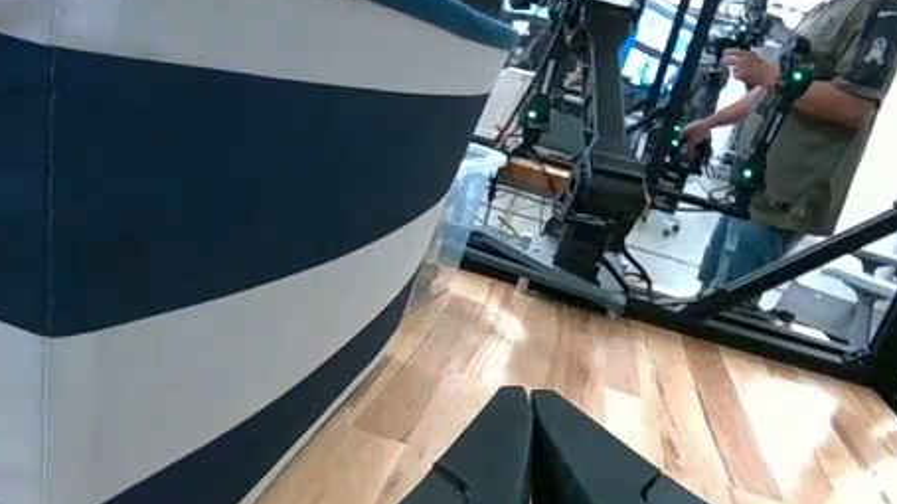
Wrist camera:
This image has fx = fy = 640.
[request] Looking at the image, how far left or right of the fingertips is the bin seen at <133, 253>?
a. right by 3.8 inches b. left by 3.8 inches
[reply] b
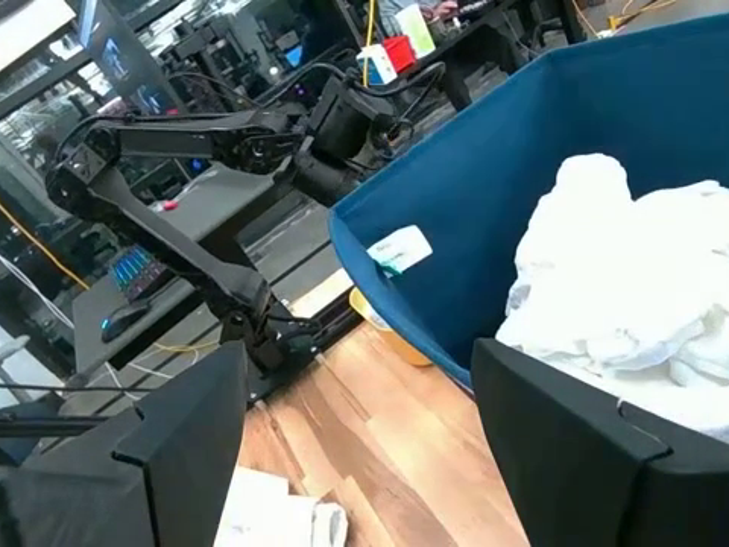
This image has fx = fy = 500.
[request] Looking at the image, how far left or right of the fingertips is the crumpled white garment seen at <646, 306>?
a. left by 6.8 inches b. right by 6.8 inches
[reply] b
